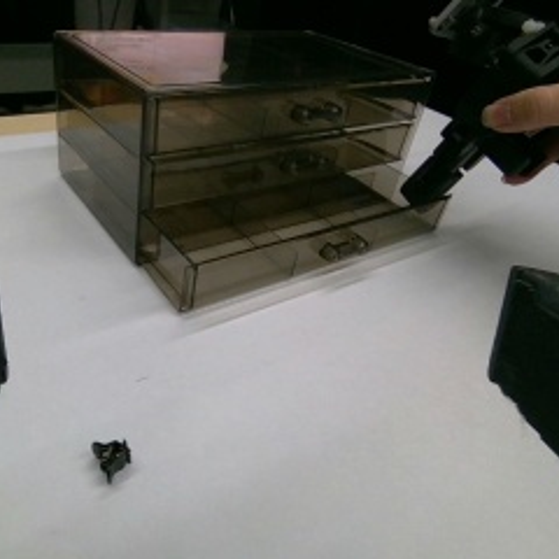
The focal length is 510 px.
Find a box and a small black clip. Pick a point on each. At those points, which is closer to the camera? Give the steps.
Box: at (236, 131), depth ≈ 29.0 cm
Small black clip: at (112, 453), depth ≈ 19.5 cm
Comparison: 19.5 < 29.0
Answer: small black clip
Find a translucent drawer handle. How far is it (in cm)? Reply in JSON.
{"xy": [324, 110], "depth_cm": 31.9}
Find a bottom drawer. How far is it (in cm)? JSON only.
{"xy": [227, 238], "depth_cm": 34.1}
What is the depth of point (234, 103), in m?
0.278
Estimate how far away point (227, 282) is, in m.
0.287
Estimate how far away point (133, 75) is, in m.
0.264
